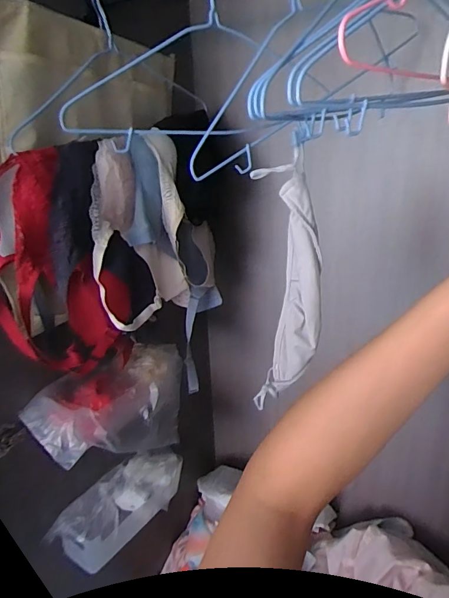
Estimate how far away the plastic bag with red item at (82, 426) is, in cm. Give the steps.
Edges: (19, 418), (180, 382)
Physical size ≈ 28.8 cm
Size in pixels = √((180 - 19)² + (418 - 382)²) = 165 px
Focal length ≈ 410 px
Depth = focal length · physical size / size in pixels = 410 · 28.8 / 165 = 71.6 cm
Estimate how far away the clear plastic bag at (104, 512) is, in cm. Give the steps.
Edges: (66, 556), (177, 454)
Physical size ≈ 29.8 cm
Size in pixels = √((177 - 66)² + (556 - 454)²) = 151 px
Depth = focal length · physical size / size in pixels = 410 · 29.8 / 151 = 80.9 cm
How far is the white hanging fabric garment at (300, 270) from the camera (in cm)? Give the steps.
Edges: (295, 133), (298, 377)
Physical size ≈ 26.7 cm
Size in pixels = √((298 - 295)² + (377 - 133)²) = 244 px
Depth = focal length · physical size / size in pixels = 410 · 26.7 / 244 = 44.9 cm
